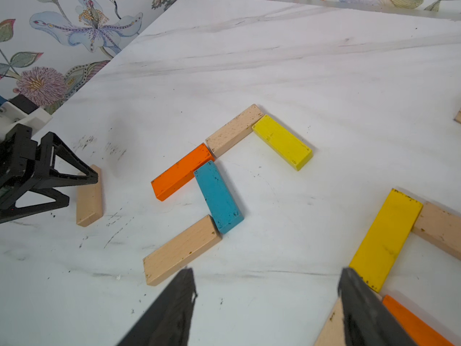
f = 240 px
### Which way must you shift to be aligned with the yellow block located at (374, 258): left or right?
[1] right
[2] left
[1] right

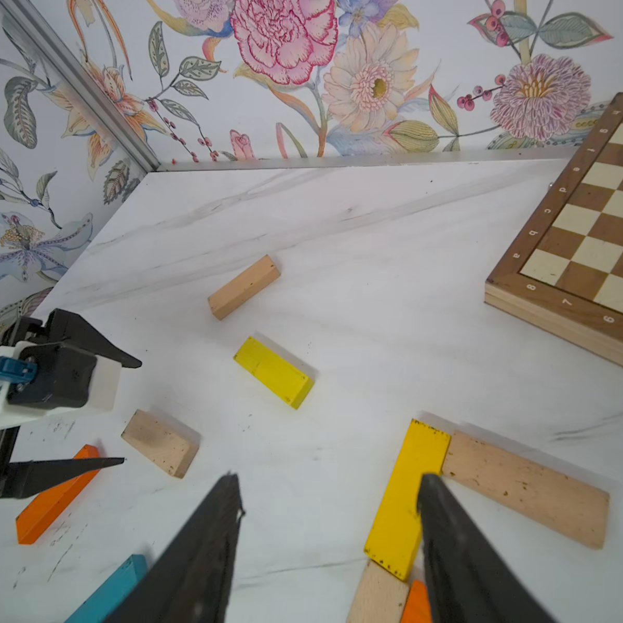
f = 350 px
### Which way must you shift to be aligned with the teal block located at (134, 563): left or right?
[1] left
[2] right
[1] left

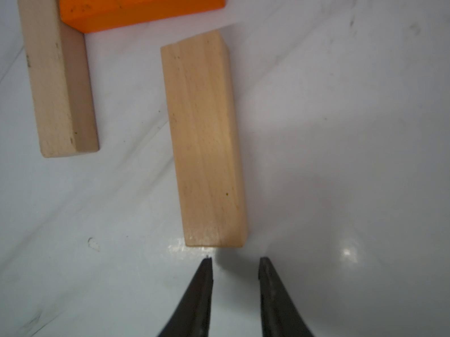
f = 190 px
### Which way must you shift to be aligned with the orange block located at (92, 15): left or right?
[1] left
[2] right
[1] left

